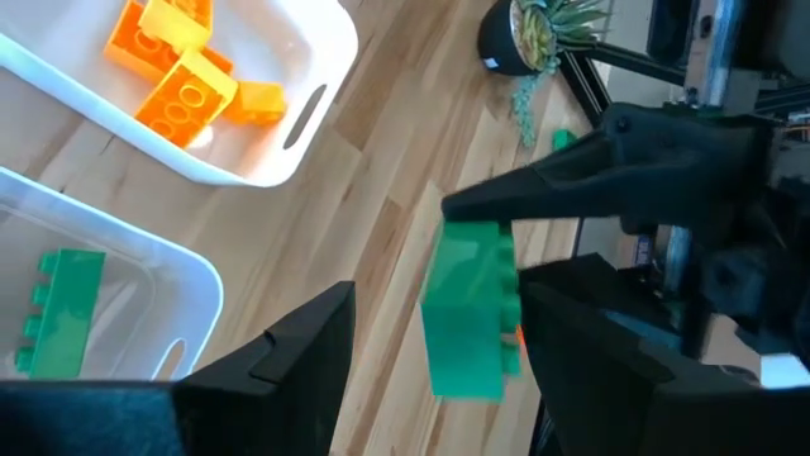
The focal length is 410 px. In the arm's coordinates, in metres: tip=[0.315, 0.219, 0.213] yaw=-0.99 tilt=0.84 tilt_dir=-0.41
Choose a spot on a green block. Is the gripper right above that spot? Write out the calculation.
Green block: at (471, 299)
Going straight down, the gripper lands at: (445, 303)
Offset right in the picture ≈ -0.001 m
Offset up in the picture ≈ 0.002 m
Picture right, in the arm's axes = (cos(yaw), sin(yaw)) = (cos(-0.99), sin(-0.99)) = (0.549, -0.836)
Picture up, in the arm's axes = (-sin(yaw), cos(yaw)) = (0.836, 0.549)
Move = offset right × picture right + offset up × picture up = -0.001 × (0.549, -0.836) + 0.002 × (0.836, 0.549) = (0.001, 0.002) m
Goal = tip + move = (0.315, 0.219) + (0.001, 0.002) = (0.316, 0.221) m
Distance to move = √(0.001² + 0.002²) = 0.002 m
Lined up (within 0.02 m)? 0.002 < 0.02, so yes
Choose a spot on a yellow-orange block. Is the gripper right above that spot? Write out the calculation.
Yellow-orange block: at (193, 95)
Going straight down, the gripper lands at: (445, 303)
Offset right in the picture ≈ -0.018 m
Offset up in the picture ≈ 0.106 m
Picture right, in the arm's axes = (cos(yaw), sin(yaw)) = (cos(-0.99), sin(-0.99)) = (0.549, -0.836)
Picture up, in the arm's axes = (-sin(yaw), cos(yaw)) = (0.836, 0.549)
Move = offset right × picture right + offset up × picture up = -0.018 × (0.549, -0.836) + 0.106 × (0.836, 0.549) = (0.079, 0.073) m
Goal = tip + move = (0.315, 0.219) + (0.079, 0.073) = (0.394, 0.292) m
Distance to move = √(0.079² + 0.073²) = 0.108 m
Lined up (within 0.02 m)? 0.108 ≥ 0.02, so no
